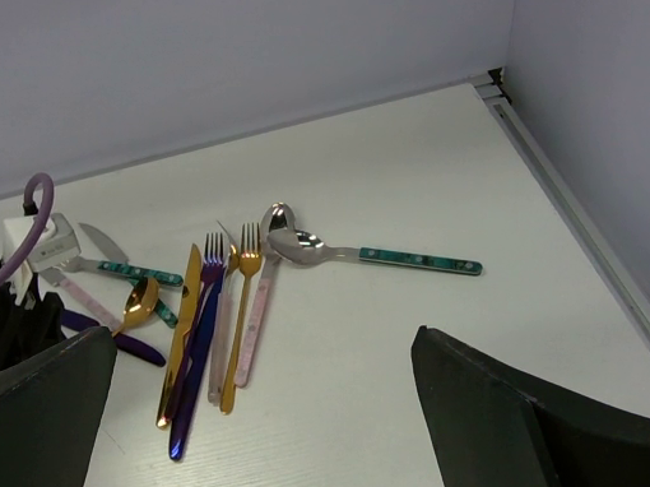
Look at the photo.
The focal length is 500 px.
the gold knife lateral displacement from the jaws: left: 2.9 inches
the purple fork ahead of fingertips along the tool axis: 12.1 inches
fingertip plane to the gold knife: 9.9 inches
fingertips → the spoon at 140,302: 15.4 inches
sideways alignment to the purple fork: left: 2.1 inches
